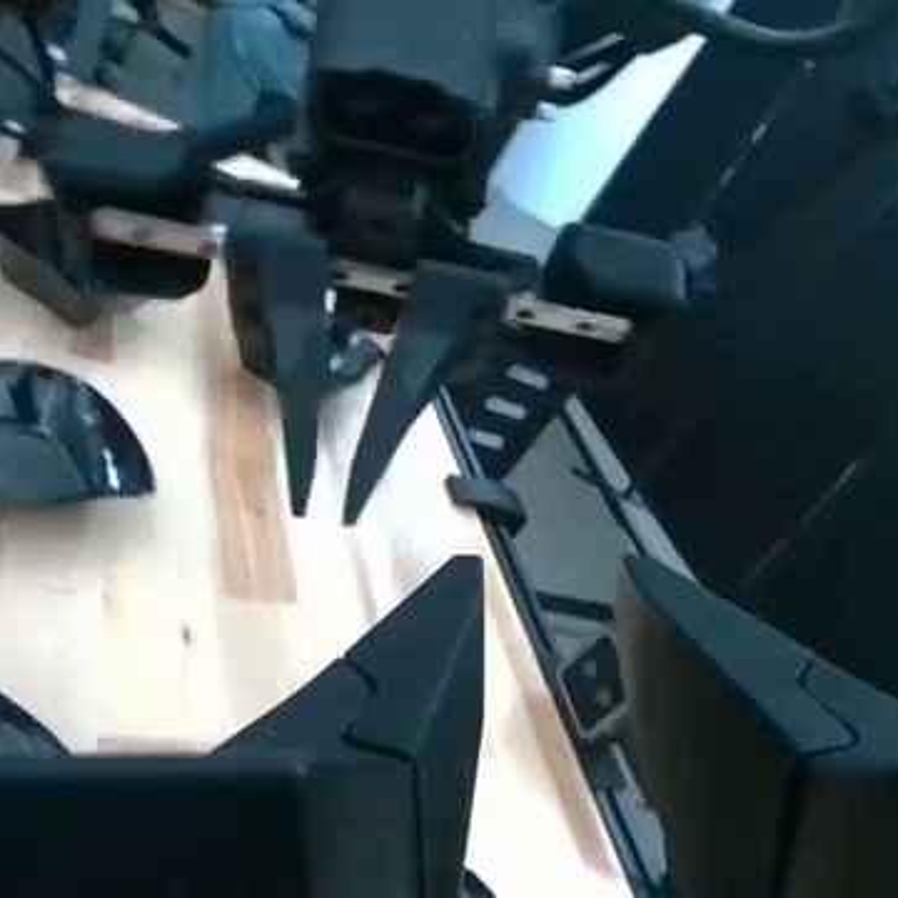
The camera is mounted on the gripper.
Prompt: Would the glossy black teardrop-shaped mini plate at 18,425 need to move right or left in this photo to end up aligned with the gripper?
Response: right

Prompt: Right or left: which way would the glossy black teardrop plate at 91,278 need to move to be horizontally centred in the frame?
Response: right

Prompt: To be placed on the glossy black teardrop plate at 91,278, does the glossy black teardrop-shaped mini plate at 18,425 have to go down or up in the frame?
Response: up

